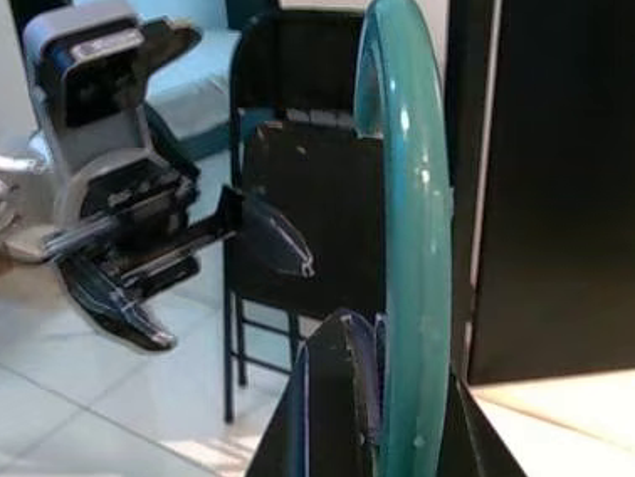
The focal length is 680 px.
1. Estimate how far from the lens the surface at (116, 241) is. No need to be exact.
Close to 34 centimeters.
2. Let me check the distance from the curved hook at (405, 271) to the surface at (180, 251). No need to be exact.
They're about 30 centimeters apart.
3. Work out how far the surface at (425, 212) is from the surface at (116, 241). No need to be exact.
Around 30 centimeters.
